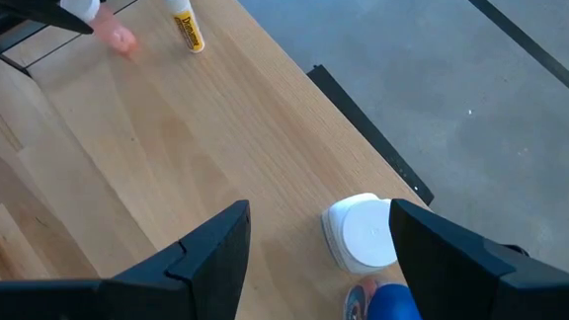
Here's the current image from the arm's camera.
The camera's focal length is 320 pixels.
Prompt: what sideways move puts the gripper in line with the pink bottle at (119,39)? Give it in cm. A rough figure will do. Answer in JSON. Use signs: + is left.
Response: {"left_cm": 17}

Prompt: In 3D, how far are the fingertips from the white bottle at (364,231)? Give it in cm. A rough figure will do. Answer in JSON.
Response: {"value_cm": 8}

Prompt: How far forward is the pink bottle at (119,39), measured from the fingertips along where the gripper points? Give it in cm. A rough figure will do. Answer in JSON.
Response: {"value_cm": 21}

